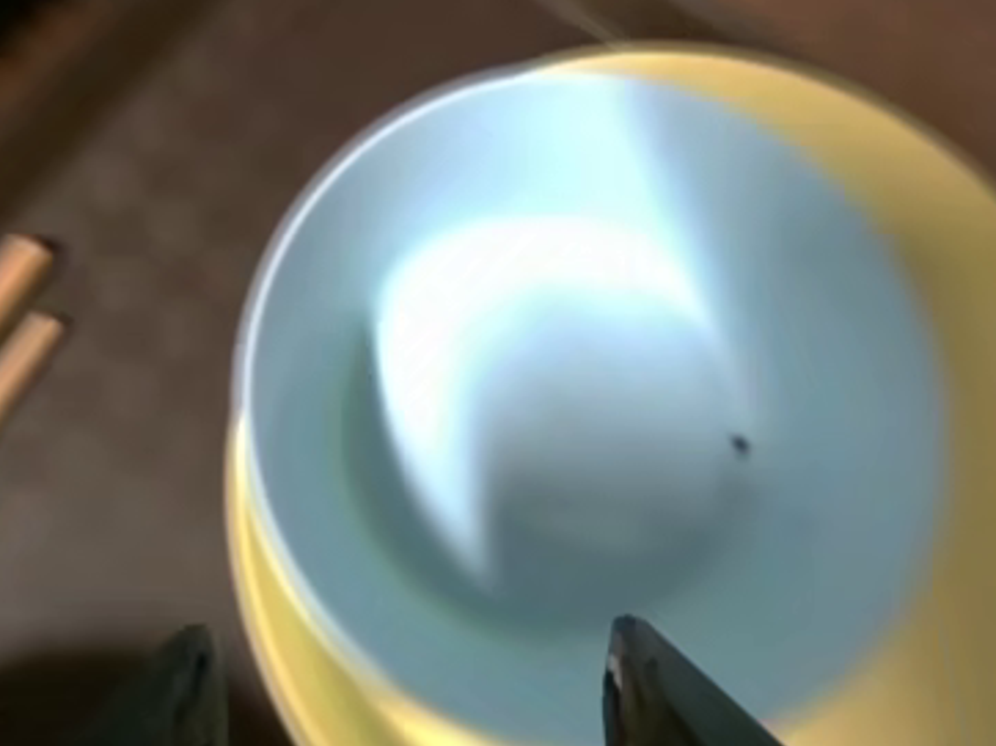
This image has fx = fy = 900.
how should u move the fingers to reach the yellow plate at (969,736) (side, height, depth)
Measure in inches. Tell me briefly. Answer: Approximately 4.6 inches right, 2.8 inches down and 2.4 inches forward.
How far ahead, along the approach direction, is the light blue bowl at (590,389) from the gripper fingers? Measure in inches. Tell me briefly. Answer: That'd be 4.2 inches.
Which way should I jog the tool to line it up with the light blue bowl, left or right? Tell me briefly. Answer: right
